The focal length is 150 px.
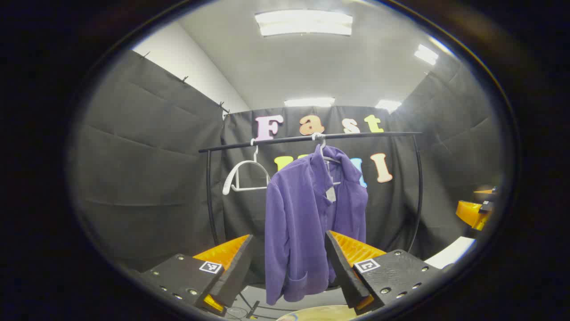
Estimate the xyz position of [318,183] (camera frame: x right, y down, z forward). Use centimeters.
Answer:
(9.9, 7.4, 40.2)

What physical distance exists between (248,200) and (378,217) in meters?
1.03

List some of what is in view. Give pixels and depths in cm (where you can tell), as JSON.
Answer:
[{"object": "small tag", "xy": [330, 194], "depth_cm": 39.9}, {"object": "white hanger", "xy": [321, 146]}, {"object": "purple jacket", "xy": [311, 223]}]

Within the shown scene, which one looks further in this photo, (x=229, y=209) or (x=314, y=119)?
(x=314, y=119)

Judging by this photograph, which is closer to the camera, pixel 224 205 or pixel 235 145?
pixel 235 145

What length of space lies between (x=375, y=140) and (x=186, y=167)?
154.7 centimetres

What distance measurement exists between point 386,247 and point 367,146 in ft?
3.27

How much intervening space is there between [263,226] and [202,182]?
23.95 inches

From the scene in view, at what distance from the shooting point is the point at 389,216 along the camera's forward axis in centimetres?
79.9

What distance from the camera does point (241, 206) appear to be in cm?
104.7

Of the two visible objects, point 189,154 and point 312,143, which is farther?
point 312,143

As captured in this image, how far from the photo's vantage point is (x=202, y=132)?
1065 mm

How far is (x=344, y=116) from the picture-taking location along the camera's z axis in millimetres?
1243

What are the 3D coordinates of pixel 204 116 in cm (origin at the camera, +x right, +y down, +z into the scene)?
(-73.7, -47.6, 110.6)

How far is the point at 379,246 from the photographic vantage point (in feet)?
2.37

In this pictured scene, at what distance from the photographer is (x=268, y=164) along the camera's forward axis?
3.895ft

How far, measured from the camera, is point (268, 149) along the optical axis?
124.1cm

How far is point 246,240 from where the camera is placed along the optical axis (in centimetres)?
13.1
